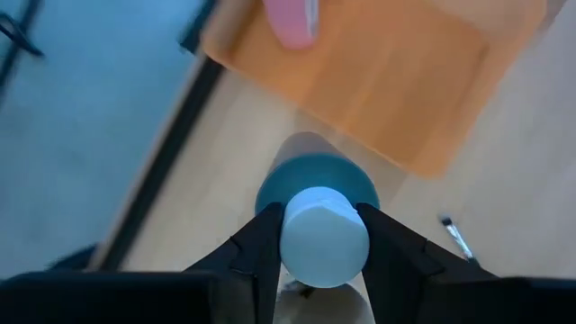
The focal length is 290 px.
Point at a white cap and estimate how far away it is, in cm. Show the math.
Pixel: (325, 239)
Edges: (324, 187), (324, 287)
Size in pixels = 287 - 187 = 100 px
True size ≈ 3.2 cm
Depth = focal length × true size / size in pixels = 290 × 3.2 / 100 = 9.3 cm
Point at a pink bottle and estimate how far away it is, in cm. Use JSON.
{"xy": [294, 23], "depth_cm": 26.1}
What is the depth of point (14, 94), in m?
1.30
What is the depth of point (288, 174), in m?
0.11
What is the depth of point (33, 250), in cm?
132.2
